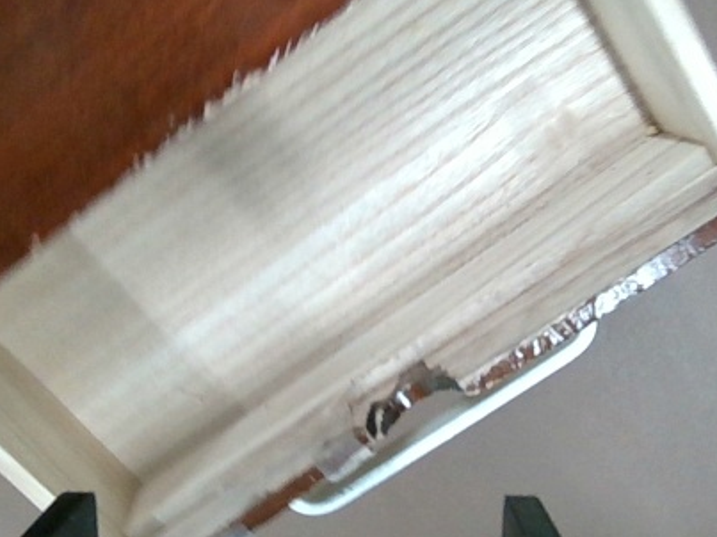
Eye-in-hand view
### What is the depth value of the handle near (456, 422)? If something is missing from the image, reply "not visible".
30.7 centimeters

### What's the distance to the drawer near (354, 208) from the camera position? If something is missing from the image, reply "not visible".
30.8 centimeters

